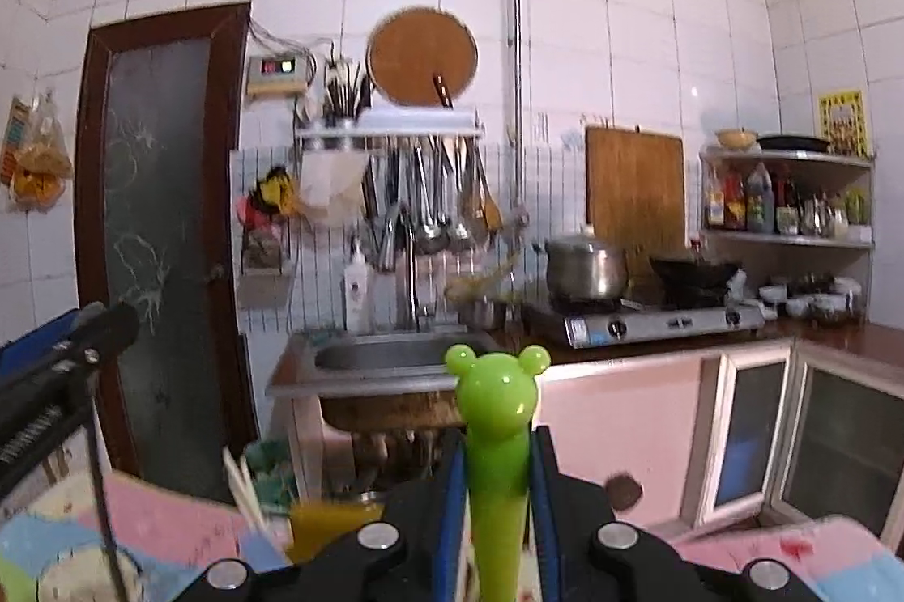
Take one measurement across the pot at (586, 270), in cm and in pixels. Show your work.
Real size ≈ 22.4 cm
Edges: (547, 264), (626, 262)
Apparent size = √((626 - 547)² + (264 - 262)²) = 79 px
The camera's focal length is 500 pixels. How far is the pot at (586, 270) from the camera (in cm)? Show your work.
Depth = focal length · real size / apparent size = 500 · 22.4 / 79 = 141.8 cm
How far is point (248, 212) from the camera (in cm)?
137.2
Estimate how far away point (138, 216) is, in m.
1.338
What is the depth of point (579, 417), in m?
1.272
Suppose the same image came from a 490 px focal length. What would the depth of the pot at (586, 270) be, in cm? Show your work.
Depth = focal length · real size / apparent size = 490 · 22.4 / 79 = 138.9 cm
